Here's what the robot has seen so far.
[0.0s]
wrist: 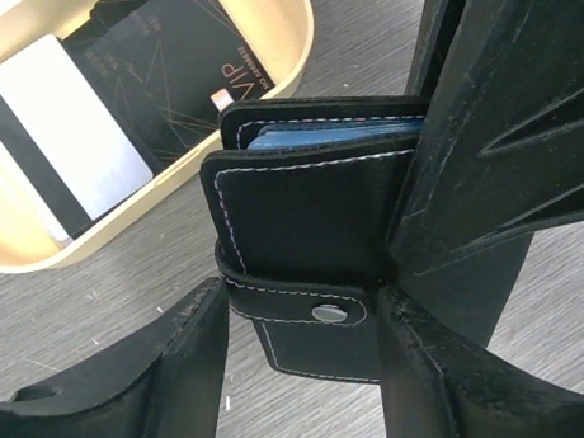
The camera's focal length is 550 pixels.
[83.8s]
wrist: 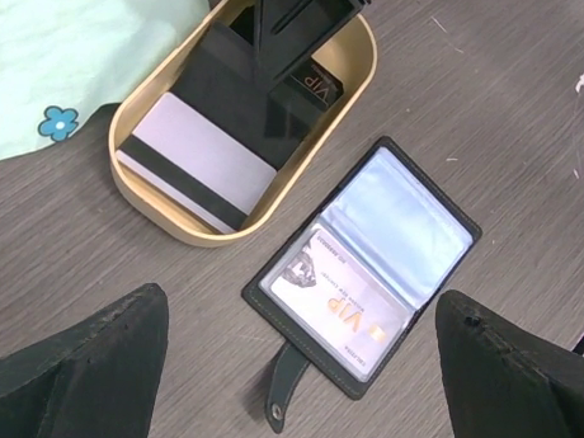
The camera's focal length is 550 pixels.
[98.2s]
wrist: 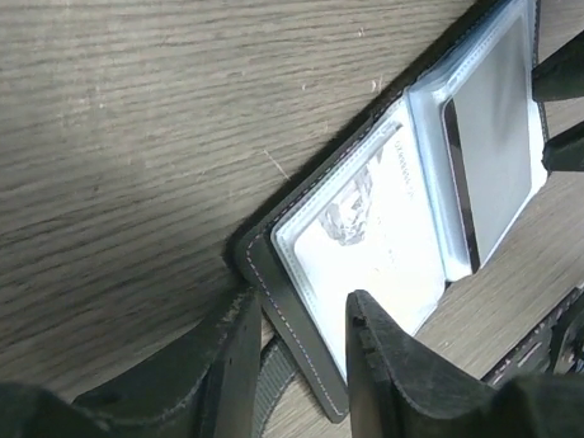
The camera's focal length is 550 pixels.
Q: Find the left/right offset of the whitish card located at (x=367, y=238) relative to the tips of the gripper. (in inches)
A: 0.8 inches to the right
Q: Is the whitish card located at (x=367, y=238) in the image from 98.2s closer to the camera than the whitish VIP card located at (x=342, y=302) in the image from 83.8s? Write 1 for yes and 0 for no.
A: 1
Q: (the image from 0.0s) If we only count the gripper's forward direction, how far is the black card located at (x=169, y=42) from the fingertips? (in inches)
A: ~6.3 inches
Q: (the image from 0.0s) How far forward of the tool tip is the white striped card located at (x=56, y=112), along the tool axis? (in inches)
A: ~4.9 inches
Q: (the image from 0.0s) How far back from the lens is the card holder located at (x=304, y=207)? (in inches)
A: ~4.7 inches
